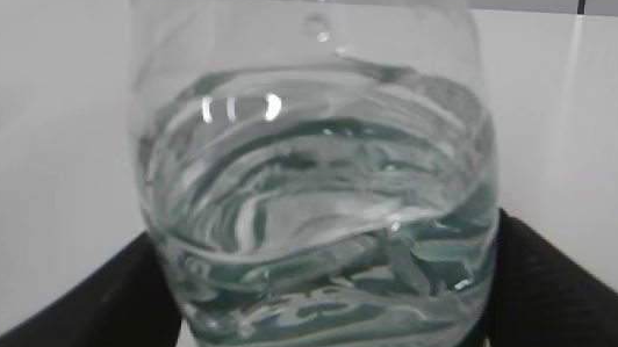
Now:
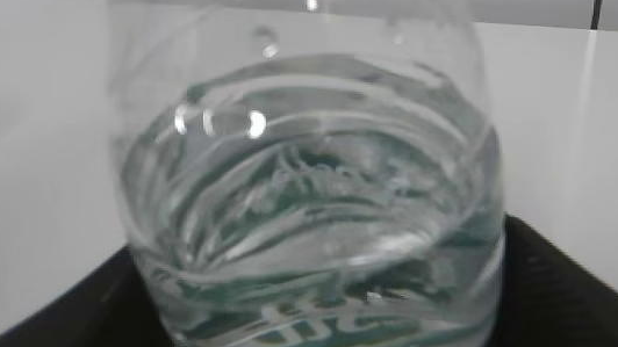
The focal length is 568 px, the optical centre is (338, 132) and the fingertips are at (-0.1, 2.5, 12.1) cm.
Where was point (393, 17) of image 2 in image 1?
[395, 7]
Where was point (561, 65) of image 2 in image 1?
[549, 50]
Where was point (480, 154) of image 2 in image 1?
[478, 140]
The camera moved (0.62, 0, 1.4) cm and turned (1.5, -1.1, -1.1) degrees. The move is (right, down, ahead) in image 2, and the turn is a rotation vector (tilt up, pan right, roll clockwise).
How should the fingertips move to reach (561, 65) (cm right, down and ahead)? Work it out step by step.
Same point in image 1: (549, 50)
Lens distortion: small
Corrected for the turn = (549, 50) rotated by (-1.5, 1.1, 1.1) degrees = (562, 69)
Disparity in y = 69 - 65 = 4 px, too small to triangulate
Estimated depth: about 30.7 cm
Right of the camera = (x - centre x) * depth / focal length = (561 - 338) * 30.7 / 568 = 12.1 cm
Down from the camera = (y - centre y) * depth / focal length = (65 - 132) * 30.7 / 568 = -3.6 cm
Offset = (right, down, depth) - fingertips = (12.1, -3.6, 30.7) - (-0.1, 2.5, 12.1) = (12.2, -6.1, 18.6) cm
Would closing now pinch that exact spot? no
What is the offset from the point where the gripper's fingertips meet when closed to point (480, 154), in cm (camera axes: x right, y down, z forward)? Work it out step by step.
Same point in image 1: (478, 140)
Lens distortion: small
Corrected for the turn = (478, 140) rotated by (-1.5, 1.1, 1.1) degrees = (489, 158)
Disparity in x = 489 - 480 = 9 px, too small to triangulate
Estimated depth: about 25.2 cm
Right of the camera = (x - centre x) * depth / focal length = (480 - 338) * 25.2 / 568 = 6.3 cm
Down from the camera = (y - centre y) * depth / focal length = (154 - 132) * 25.2 / 568 = 1.0 cm
Offset = (right, down, depth) - fingertips = (6.3, 1.0, 25.2) - (-0.1, 2.5, 12.1) = (6.4, -1.5, 13.1) cm
Would closing now pinch that exact spot? no
